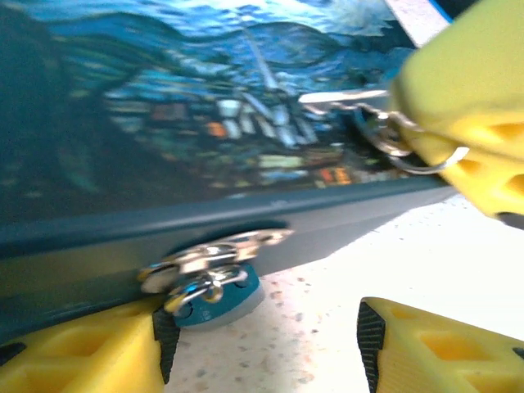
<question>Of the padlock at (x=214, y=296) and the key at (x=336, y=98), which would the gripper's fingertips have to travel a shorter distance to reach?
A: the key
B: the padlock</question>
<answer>B</answer>
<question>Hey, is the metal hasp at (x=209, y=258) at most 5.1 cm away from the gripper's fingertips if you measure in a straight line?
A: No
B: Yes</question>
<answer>B</answer>
